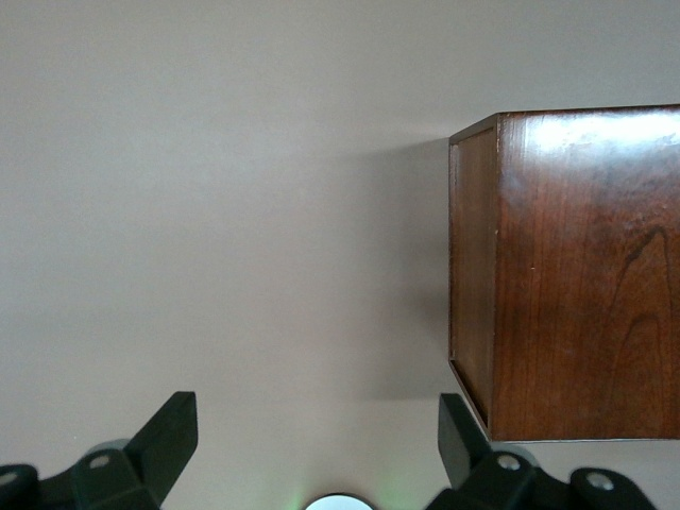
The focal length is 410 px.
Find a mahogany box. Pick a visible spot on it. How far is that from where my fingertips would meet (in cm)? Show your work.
Where the fingertips would meet: at (317, 415), depth ≈ 16.4 cm
Mahogany box: at (565, 197), depth ≈ 39.4 cm
Ahead = object depth - fingertip depth = 39.4 - 16.4 = 23.0 cm
Right of the fingertips ≈ 22.5 cm
Down from the fingertips ≈ -12.2 cm
Distance = √(ahead² + right² + down²) = √(23.0² + 22.5² + (-12.2)²) = 34.4 cm
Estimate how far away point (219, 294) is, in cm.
64.4
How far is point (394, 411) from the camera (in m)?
0.669
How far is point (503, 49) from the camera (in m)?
0.568
